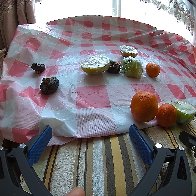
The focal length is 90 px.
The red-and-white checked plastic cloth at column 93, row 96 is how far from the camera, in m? Roughly 0.164 meters.
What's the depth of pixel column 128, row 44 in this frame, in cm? Roughly 44.2 centimeters.
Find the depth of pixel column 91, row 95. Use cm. Roughly 16.5 centimeters.
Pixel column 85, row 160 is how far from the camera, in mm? Roughly 88 millimeters.
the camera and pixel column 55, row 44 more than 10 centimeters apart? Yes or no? Yes.
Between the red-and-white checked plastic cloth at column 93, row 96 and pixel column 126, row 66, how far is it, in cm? Roughly 10.7 centimeters.
